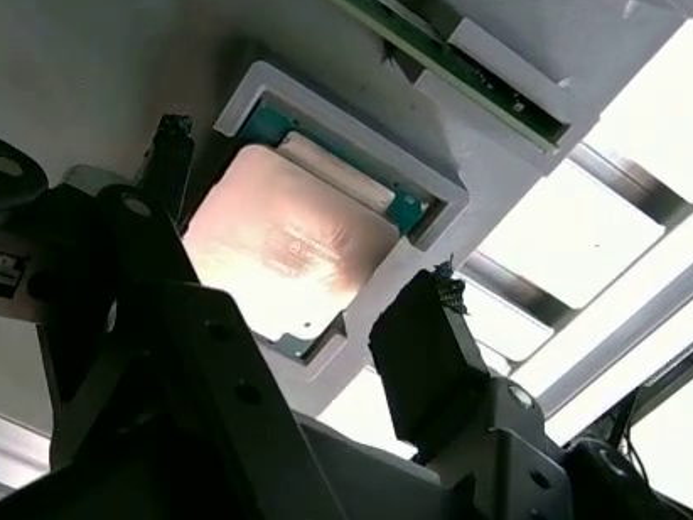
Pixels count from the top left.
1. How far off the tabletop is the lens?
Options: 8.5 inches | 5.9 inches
5.9 inches
